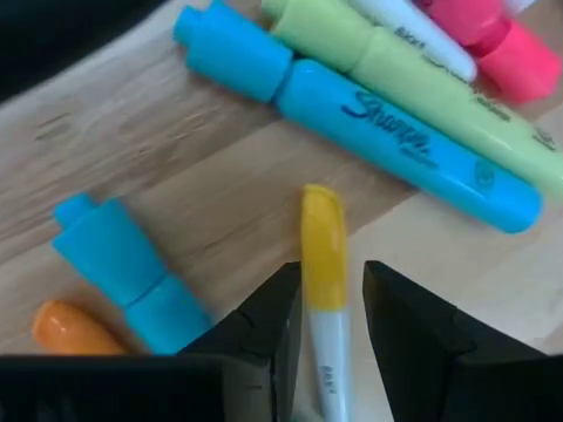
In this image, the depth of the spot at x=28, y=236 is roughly 102 mm.
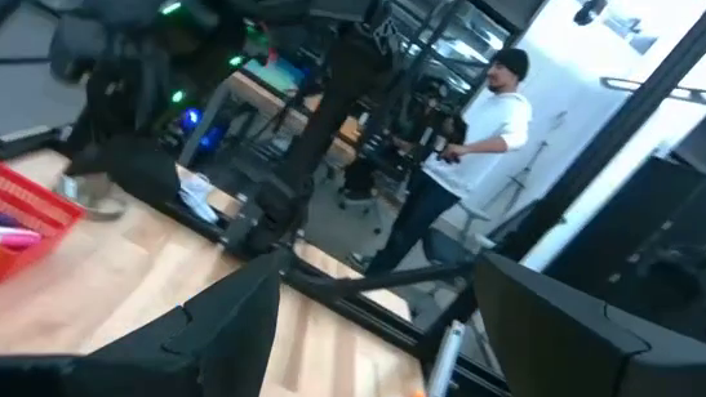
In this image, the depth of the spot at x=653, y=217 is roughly 2437 mm.
